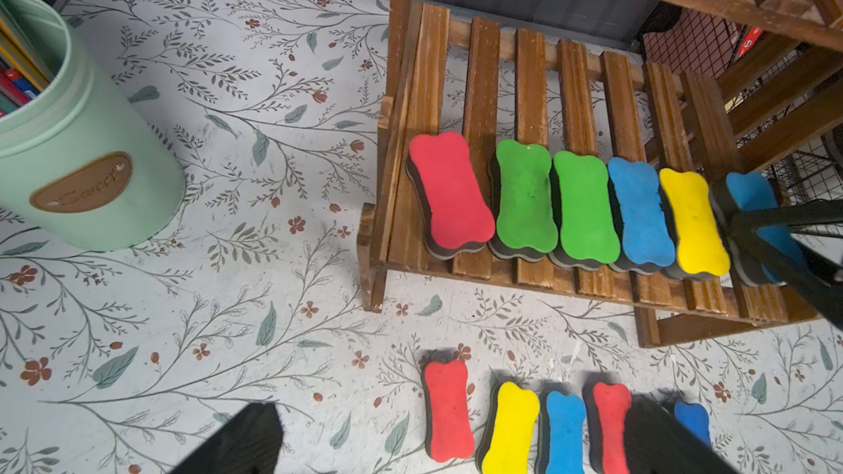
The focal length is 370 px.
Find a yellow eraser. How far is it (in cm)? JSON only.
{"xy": [503, 467], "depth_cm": 29.6}
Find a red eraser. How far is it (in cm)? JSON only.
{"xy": [452, 442], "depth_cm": 29.5}
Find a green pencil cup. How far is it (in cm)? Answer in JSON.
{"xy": [70, 161], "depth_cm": 23.1}
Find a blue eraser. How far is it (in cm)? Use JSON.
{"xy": [564, 472], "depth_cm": 30.3}
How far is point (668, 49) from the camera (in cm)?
51.2
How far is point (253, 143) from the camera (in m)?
0.384
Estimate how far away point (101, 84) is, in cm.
23.9
